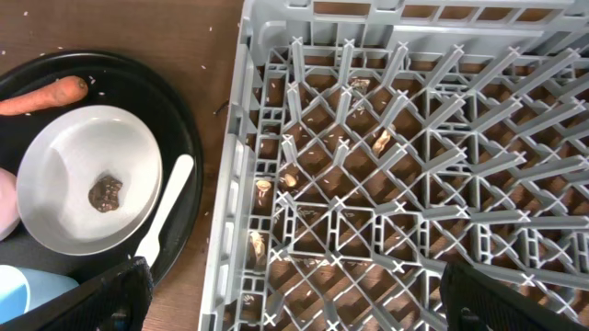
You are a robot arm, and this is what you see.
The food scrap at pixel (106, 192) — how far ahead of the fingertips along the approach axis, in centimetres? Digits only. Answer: 24.1
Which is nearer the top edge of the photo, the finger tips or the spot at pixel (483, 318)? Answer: the finger tips
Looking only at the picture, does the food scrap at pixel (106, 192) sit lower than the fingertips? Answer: nope
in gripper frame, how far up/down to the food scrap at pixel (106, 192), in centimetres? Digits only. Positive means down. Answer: 10.9
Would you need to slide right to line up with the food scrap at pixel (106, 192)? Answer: nope
